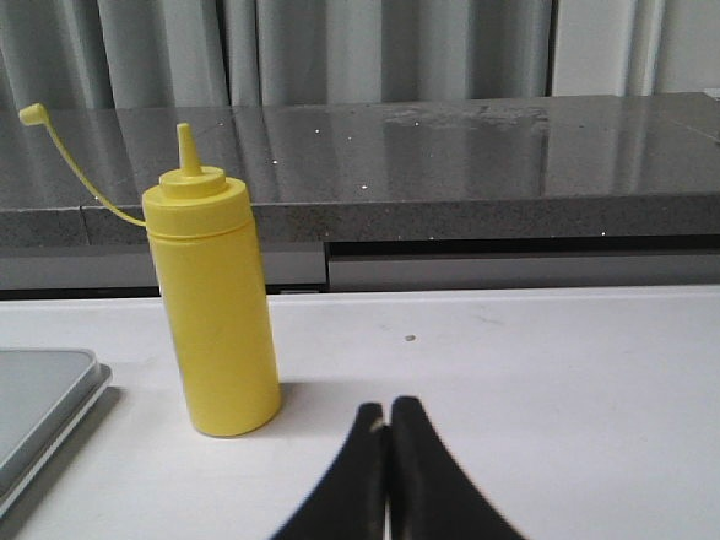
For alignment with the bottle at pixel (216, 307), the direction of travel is left.
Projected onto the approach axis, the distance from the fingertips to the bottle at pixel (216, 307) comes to 23 cm.
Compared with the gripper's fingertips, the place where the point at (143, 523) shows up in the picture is lower.
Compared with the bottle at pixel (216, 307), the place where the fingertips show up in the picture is lower.
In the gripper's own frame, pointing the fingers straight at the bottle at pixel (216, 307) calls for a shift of 11 cm left and 7 cm down.
